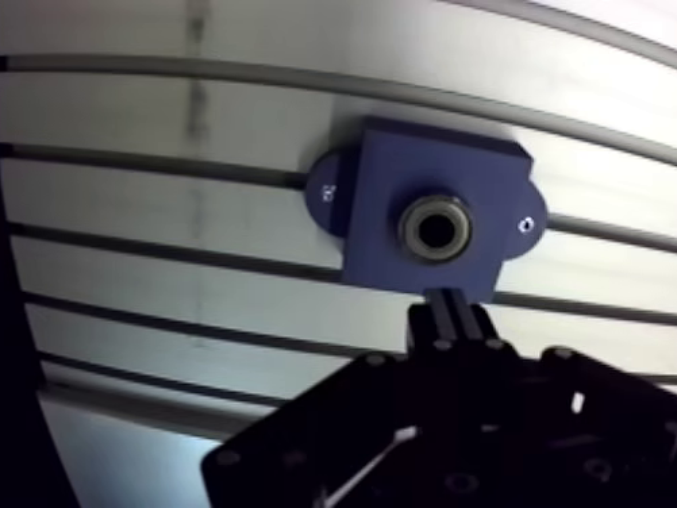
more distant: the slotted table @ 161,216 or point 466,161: slotted table @ 161,216
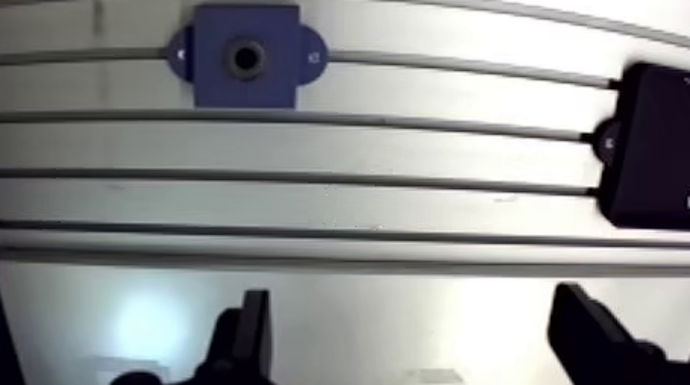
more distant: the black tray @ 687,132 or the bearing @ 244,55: black tray
